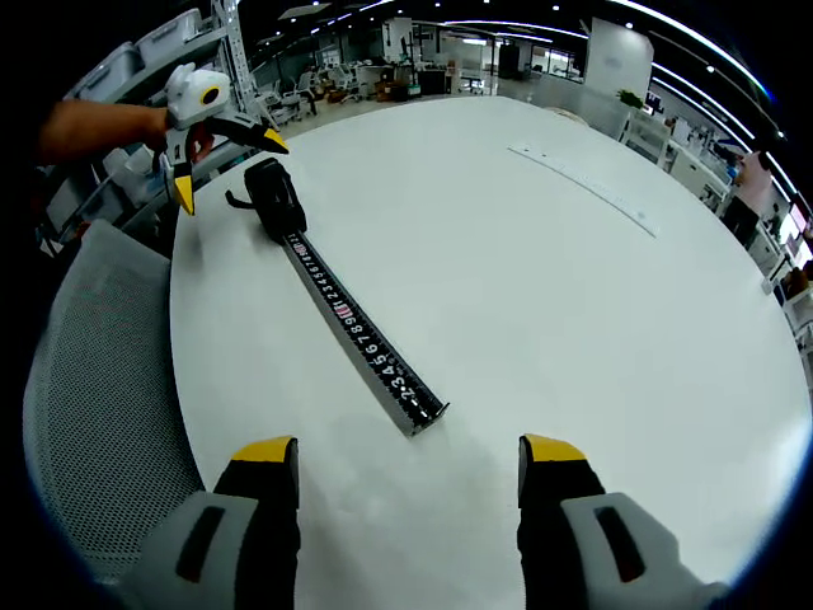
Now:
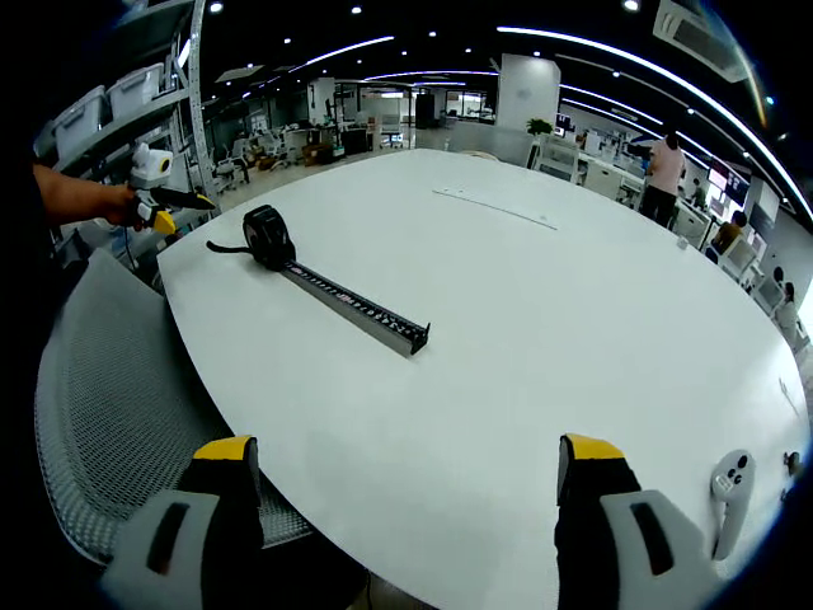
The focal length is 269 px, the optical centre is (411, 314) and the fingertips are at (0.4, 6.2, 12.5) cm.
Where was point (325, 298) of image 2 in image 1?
[313, 289]
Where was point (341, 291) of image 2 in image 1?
[331, 282]
